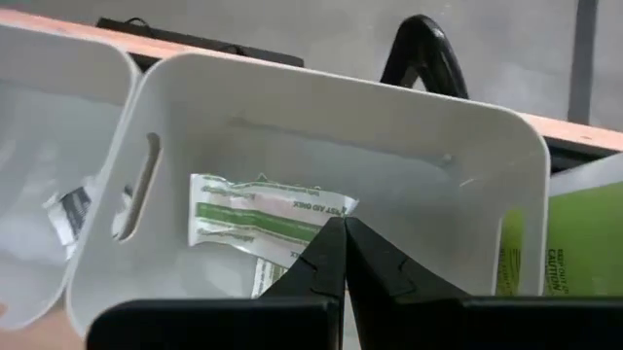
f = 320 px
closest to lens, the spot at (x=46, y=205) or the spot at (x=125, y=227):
the spot at (x=125, y=227)
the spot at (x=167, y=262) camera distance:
205 mm
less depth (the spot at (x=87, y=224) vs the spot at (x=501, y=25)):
the spot at (x=87, y=224)
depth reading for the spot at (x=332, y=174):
218 mm
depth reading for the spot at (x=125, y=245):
163 mm
